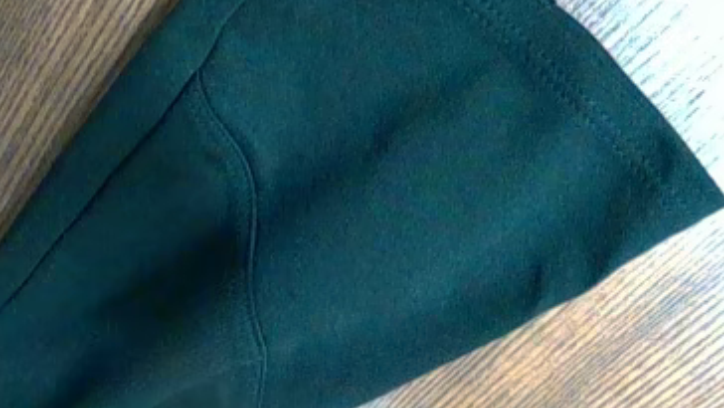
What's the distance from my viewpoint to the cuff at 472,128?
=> ~0.165 m
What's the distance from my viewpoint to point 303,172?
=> ~0.173 m
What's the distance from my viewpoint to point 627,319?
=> ~0.186 m
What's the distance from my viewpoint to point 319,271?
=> ~0.183 m
